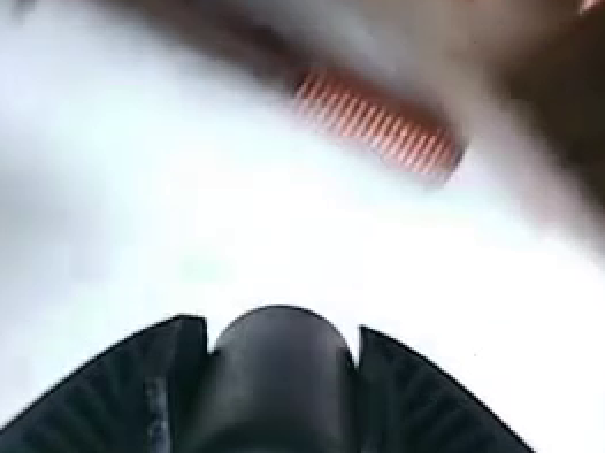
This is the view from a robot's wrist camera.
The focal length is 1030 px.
How much distance lies between point (484, 300) and the bolt @ (219, 40), point to point?
Answer:
roughly 6.3 centimeters
Using depth, how far is point (530, 88) from point (557, 408)?
Answer:
roughly 5.7 centimeters
Camera distance of the bolt @ (219, 40)?
Answer:
roughly 15.5 centimeters
How much distance lies between point (159, 272) and point (8, 244), point to point?
Answer:
roughly 2.5 centimeters
Estimate the true distance between point (226, 247) and point (47, 182).
Answer:
roughly 3.1 centimeters
